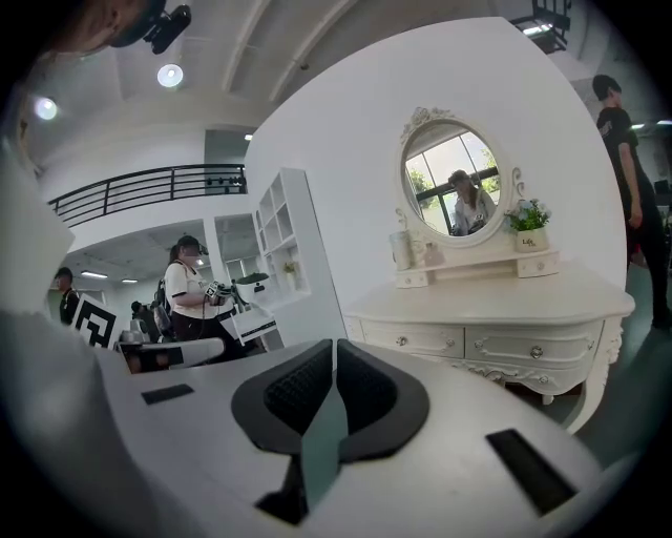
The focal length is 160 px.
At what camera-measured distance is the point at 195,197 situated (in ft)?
7.859

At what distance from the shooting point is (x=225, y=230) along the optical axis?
285.7cm

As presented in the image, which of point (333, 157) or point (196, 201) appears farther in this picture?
point (196, 201)

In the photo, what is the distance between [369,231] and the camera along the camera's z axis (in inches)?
39.98

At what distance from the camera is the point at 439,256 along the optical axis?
659 mm

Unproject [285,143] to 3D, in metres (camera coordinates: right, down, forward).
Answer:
(-0.612, -1.422, 1.545)

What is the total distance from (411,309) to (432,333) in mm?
113

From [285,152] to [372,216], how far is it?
143.0 centimetres

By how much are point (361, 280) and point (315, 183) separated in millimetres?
918

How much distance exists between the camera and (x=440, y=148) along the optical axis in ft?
1.898

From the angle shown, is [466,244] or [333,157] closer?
[466,244]

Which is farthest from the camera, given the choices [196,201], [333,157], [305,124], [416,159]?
[196,201]

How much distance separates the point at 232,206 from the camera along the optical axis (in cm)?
282.5

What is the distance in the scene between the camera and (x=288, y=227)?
1397 mm

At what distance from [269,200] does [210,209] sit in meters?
2.068

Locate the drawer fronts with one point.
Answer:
(529,344)

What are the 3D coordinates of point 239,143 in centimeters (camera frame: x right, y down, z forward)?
(-271.8, -338.9, 337.5)

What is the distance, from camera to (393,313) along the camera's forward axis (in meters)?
0.529
